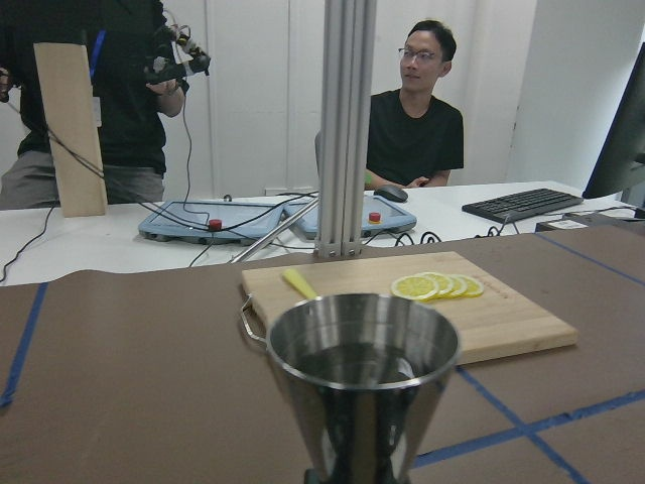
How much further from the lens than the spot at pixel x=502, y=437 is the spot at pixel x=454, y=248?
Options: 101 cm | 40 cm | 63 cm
40 cm
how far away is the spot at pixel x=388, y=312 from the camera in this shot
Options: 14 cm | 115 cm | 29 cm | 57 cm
14 cm
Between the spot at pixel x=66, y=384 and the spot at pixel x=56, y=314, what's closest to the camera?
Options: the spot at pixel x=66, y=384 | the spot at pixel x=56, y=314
the spot at pixel x=66, y=384
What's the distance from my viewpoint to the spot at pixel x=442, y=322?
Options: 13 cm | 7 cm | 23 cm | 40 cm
13 cm
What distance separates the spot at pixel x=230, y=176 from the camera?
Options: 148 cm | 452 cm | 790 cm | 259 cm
259 cm
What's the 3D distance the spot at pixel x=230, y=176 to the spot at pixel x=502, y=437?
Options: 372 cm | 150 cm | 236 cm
236 cm
